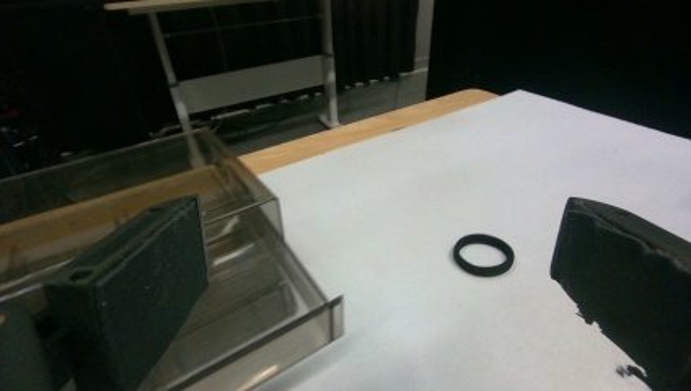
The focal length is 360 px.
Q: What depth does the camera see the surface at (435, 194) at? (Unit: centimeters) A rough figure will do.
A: It's roughly 38 cm from the lens.
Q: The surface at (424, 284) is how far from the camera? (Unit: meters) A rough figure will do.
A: Looks like 0.28 m.
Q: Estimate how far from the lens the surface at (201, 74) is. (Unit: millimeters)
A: It's about 1741 mm away.
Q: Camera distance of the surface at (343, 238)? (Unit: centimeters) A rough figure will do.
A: That's 33 cm.
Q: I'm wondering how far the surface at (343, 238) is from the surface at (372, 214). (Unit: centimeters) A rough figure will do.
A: Approximately 5 cm.
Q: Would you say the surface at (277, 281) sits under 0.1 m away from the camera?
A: no
